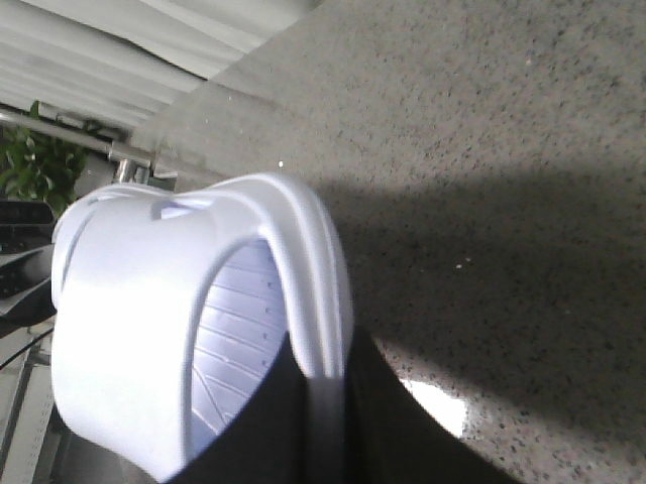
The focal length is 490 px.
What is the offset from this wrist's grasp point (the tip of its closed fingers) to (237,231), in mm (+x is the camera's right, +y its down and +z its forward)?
(-24, -32, 13)

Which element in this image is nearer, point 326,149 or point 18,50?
point 326,149

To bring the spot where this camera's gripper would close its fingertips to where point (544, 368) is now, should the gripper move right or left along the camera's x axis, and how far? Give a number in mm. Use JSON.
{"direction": "right", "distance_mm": 91}

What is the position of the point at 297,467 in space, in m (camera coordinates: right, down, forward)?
(-0.004, 0.031, 0.065)

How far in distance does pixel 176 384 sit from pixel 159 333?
0.01 meters

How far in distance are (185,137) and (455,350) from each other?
0.79 meters

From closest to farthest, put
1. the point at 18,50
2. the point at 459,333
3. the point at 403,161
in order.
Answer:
the point at 459,333 < the point at 403,161 < the point at 18,50

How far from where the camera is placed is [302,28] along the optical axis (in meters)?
0.56

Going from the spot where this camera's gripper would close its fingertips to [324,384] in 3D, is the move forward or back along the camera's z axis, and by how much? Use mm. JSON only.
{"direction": "back", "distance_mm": 29}

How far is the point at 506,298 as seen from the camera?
235 mm

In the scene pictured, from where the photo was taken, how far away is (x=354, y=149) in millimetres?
389

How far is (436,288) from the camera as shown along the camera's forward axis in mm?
275

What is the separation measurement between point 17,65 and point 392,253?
3.748ft

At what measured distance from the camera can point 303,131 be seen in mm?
481

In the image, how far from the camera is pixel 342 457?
0.09 metres

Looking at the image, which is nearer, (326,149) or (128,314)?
(128,314)

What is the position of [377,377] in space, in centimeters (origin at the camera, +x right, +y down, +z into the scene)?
(0.9, 2.6, 8.8)

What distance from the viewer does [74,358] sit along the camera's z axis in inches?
6.04

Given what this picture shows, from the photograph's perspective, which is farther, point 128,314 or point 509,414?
point 509,414

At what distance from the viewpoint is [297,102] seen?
1.686ft

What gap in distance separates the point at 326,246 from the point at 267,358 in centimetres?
6.8

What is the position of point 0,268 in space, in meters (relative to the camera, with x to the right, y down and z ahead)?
(-0.250, 0.028, 0.381)

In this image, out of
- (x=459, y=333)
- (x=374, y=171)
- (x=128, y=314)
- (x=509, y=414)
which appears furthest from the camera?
(x=374, y=171)

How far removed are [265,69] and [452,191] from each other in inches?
16.57

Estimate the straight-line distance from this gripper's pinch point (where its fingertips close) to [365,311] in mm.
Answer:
208

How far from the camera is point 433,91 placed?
32.6 cm
